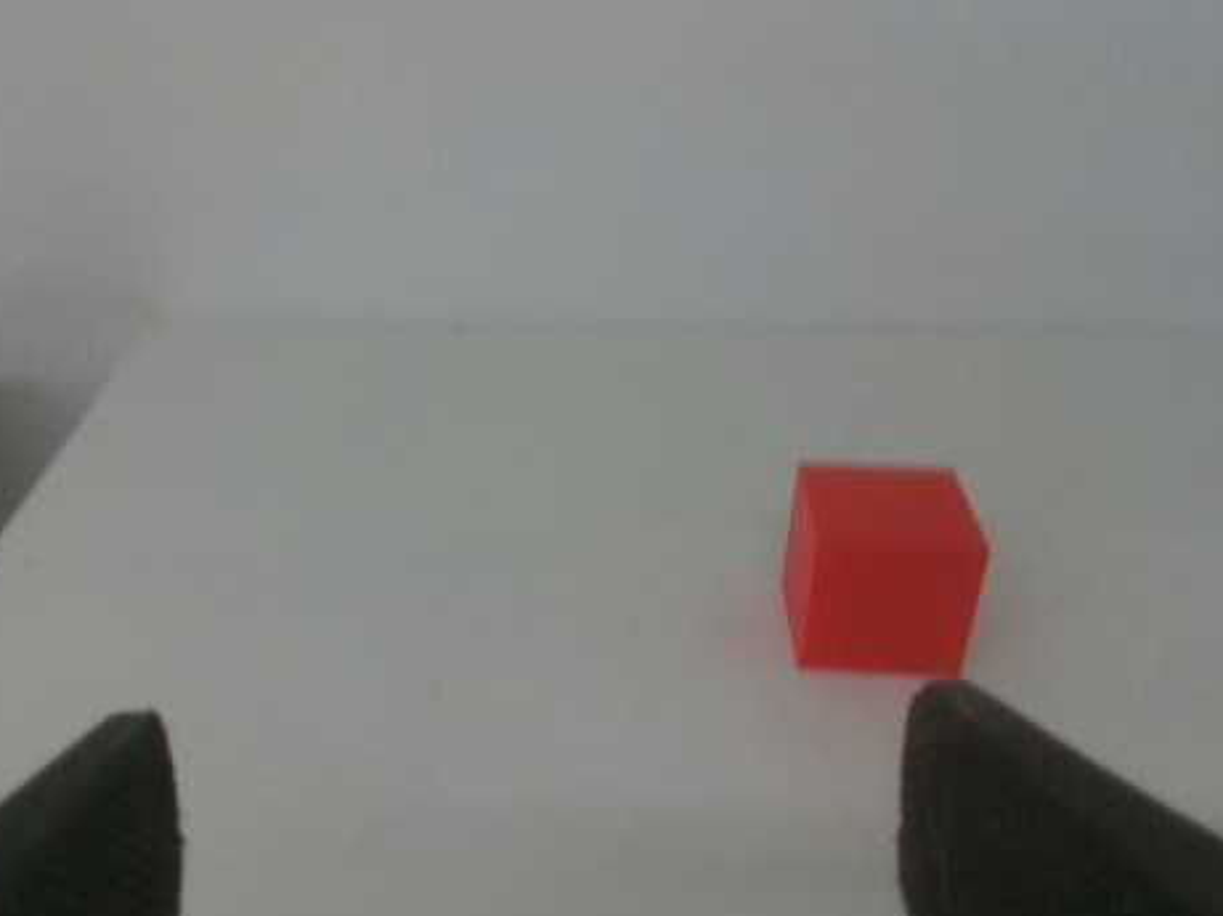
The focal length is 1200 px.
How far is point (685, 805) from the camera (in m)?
0.344
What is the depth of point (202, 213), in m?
0.613
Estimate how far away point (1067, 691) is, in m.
0.385
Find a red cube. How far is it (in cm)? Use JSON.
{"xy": [887, 558], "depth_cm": 37.2}
